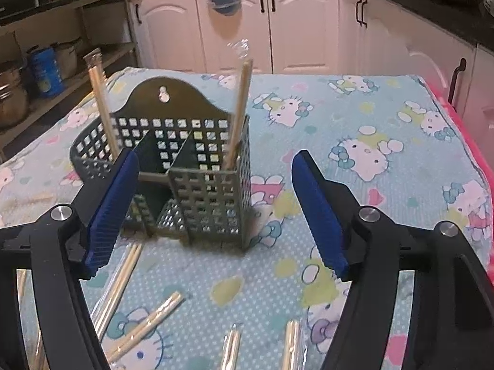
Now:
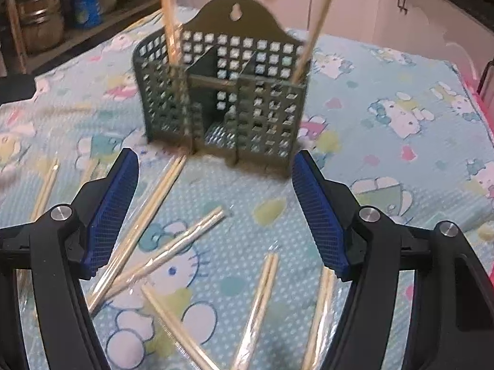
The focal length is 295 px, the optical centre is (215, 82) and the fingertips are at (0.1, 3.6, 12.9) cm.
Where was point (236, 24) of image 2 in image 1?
[166, 106]
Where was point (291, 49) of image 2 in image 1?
[226, 124]
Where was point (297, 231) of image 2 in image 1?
[257, 306]
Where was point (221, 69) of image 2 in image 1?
[162, 150]
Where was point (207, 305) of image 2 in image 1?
out of view
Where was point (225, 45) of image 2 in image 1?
[161, 128]
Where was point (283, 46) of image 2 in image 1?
[217, 122]
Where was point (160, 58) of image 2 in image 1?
[102, 148]
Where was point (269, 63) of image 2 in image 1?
[208, 140]
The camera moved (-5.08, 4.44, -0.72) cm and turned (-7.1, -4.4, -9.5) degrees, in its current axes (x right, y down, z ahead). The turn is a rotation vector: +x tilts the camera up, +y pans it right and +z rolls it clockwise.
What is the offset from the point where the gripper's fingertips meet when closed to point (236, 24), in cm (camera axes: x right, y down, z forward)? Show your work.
Match in image 1: (166, 106)
Lens distortion: small
Without the rotation = (166, 106) rotated by (7.1, 4.4, 9.5) degrees = (189, 63)
Disparity in x = 189 - 236 = -47 px
Pixels from centre = 189 - 215 = -26 px
Depth = (focal length * move right - pixels from centre * move ahead) / disparity = (295 * (-5.08) - (-26) * (-0.72)) / (-47) = (-1498.6 - 18.72) / (-47) = -1517.32 / (-47) = 32.3 cm
Right of the camera = (x - centre x) * depth / focal length = (236 - 215) * 32.3 / 295 = 2.3 cm
Down from the camera = (y - centre y) * depth / focal length = (24 - 82) * 32.3 / 295 = -6.4 cm
From the fingertips = (right, down, depth) - fingertips = (2.3, -6.4, 32.3) - (0.1, 3.6, 12.9) = (2.2, -10.0, 19.4) cm
Is that point where the fingertips would close? no
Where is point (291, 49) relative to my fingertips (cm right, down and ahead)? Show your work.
Match in image 1: (226, 124)
Lens distortion: small
Without the rotation = (226, 124) rotated by (7.1, 4.4, 9.5) degrees = (244, 91)
Disparity in x = 244 - 291 = -47 px
Pixels from centre = 244 - 215 = 29 px
Depth = (focal length * move right - pixels from centre * move ahead) / disparity = (295 * (-5.08) - 29 * (-0.72)) / (-47) = (-1498.6 - (-20.88)) / (-47) = -1477.72 / (-47) = 31.4 cm
Right of the camera: about 8.5 cm
Down from the camera: about -3.6 cm
From the fingertips = (right, down, depth) - fingertips = (8.5, -3.6, 31.4) - (0.1, 3.6, 12.9) = (8.4, -7.2, 18.5) cm
Is that point where the fingertips would close? no
